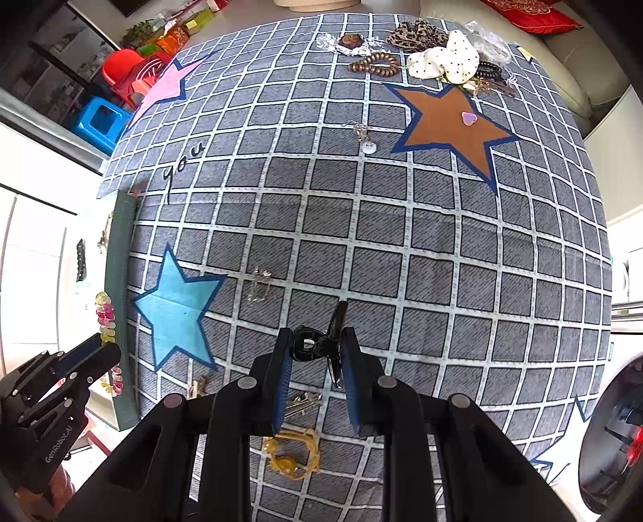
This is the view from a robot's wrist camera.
Question: camera to the spot at (146, 383) distance pls
Answer: Around 8.4 inches.

Question: Distance of the spot at (275, 255) from camera < 10 inches?
Answer: yep

Question: What's the camera depth reading for the spot at (105, 280)?
Answer: About 7.9 inches from the camera.

